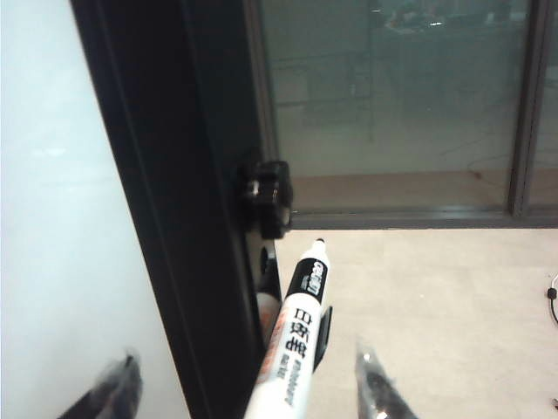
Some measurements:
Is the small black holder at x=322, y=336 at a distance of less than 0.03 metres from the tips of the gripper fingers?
no
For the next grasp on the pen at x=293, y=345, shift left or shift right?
right
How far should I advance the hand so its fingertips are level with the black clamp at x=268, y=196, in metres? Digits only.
0.029
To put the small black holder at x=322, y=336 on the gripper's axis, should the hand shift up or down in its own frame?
down
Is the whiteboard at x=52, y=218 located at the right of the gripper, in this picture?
no
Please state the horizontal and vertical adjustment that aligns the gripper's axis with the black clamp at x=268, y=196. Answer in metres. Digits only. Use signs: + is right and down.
(0.004, -0.029)
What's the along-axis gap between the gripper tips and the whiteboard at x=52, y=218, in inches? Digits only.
1.7
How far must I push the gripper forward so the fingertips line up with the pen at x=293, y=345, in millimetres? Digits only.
18
